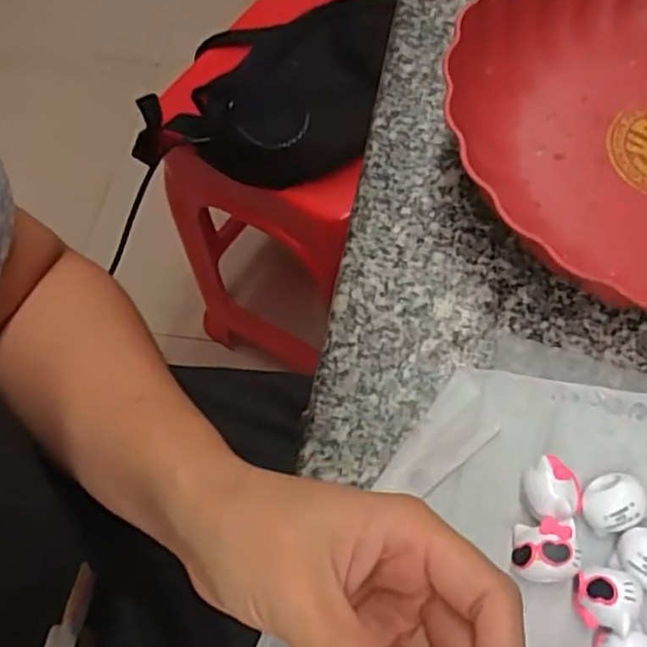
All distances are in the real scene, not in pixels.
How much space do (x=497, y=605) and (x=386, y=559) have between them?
36 mm

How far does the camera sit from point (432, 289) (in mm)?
314

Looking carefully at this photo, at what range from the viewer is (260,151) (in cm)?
67.6

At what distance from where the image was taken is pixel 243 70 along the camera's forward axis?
67.5 cm

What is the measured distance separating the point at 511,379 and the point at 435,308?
0.166 ft

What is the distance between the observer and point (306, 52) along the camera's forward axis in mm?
663

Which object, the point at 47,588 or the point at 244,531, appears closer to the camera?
the point at 244,531

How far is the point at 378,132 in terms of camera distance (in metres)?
0.363

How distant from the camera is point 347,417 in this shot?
0.292m

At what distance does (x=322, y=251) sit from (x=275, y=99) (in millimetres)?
159

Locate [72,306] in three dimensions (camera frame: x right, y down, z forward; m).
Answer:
(-0.111, -0.008, 0.324)

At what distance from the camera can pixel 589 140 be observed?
336 millimetres

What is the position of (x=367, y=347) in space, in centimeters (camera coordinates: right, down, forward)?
(2.3, 1.1, 30.5)

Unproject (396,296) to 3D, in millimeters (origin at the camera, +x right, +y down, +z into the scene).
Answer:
(38, -13, 315)

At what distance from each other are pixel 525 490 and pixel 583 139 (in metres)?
0.194

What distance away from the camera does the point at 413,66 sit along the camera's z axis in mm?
381

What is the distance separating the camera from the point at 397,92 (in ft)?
1.229

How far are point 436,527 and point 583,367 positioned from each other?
0.132 metres

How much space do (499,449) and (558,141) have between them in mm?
172
